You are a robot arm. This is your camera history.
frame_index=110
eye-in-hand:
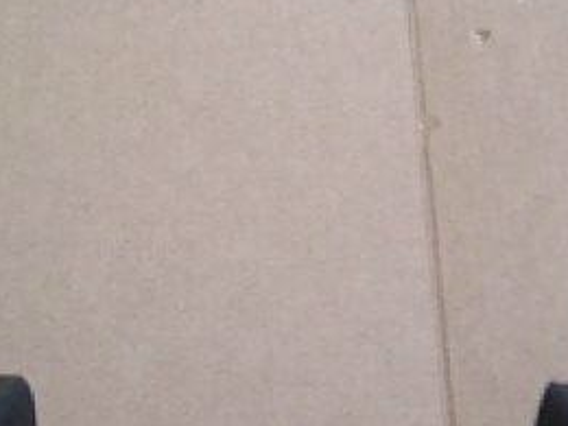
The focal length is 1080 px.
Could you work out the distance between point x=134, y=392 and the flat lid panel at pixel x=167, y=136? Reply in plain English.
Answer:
The 3D distance between point x=134, y=392 and the flat lid panel at pixel x=167, y=136 comes to 3.5 inches.
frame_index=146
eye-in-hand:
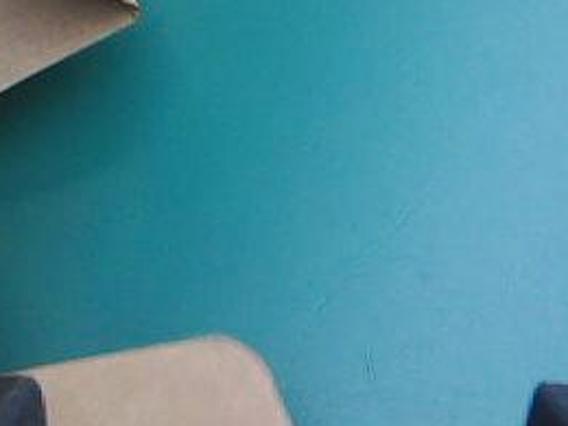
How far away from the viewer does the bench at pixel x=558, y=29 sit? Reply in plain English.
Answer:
The z-distance from the camera to the bench at pixel x=558, y=29 is 16.0 inches.
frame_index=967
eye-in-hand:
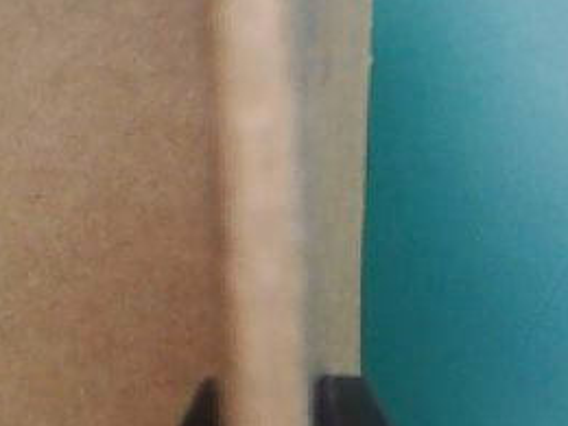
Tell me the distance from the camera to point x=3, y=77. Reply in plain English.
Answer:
Looking through the camera, point x=3, y=77 is about 6.3 inches away.
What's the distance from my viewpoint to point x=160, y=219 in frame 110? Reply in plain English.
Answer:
The camera depth at point x=160, y=219 in frame 110 is 14.1 inches.
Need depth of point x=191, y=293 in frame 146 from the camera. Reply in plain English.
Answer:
Looking through the camera, point x=191, y=293 in frame 146 is about 15.0 inches away.
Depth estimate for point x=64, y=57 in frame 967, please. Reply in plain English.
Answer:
The distance between the lens and point x=64, y=57 in frame 967 is 6.3 inches.
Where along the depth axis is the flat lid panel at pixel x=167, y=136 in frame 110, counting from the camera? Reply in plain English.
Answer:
From the lens, the flat lid panel at pixel x=167, y=136 in frame 110 is about 14.6 inches away.
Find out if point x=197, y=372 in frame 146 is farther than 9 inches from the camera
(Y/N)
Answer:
Y.
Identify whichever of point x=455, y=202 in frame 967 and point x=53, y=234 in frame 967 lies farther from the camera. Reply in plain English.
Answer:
Checking point x=455, y=202 in frame 967 against point x=53, y=234 in frame 967, the farther from the camera turns out to be point x=455, y=202 in frame 967.
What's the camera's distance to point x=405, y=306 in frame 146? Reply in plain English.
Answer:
Seen from the camera, point x=405, y=306 in frame 146 lies at a depth of 14.6 inches.
